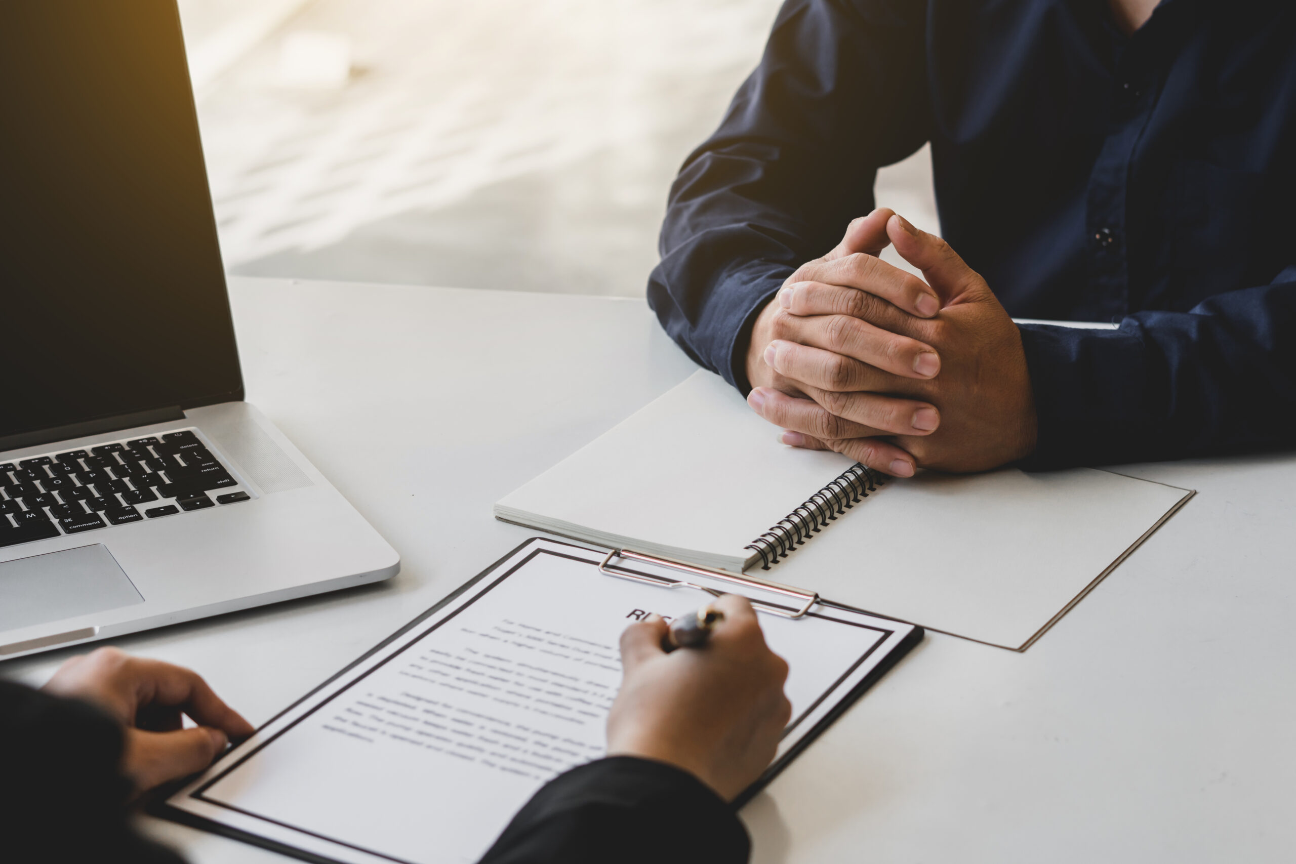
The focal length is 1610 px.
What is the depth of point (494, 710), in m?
0.782
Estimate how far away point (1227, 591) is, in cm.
88.3
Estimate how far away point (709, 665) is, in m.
0.735
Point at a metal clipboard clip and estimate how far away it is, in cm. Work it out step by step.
Location: (721, 575)
Edge pixels: (604, 560), (814, 604)
Size in the image = sqrt((814 - 604)^2 + (604 - 560)^2) = 215 px
Real size ≈ 11.5 cm
Depth = focal length * real size / size in the image = 1610 * 11.5 / 215 = 86.1 cm
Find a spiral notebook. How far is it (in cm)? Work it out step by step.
Location: (843, 517)
Edge pixels: (505, 496), (1123, 559)
Size in the image = sqrt((1123 - 505)^2 + (559 - 496)^2) = 621 px
Real size ≈ 36.7 cm
Depth = focal length * real size / size in the image = 1610 * 36.7 / 621 = 95.1 cm
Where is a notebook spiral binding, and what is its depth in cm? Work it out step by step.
Location: (815, 513)
Edge pixels: (760, 554), (874, 470)
Size in the image = sqrt((874 - 760)^2 + (554 - 470)^2) = 142 px
Real size ≈ 8.4 cm
Depth = focal length * real size / size in the image = 1610 * 8.4 / 142 = 95.2 cm
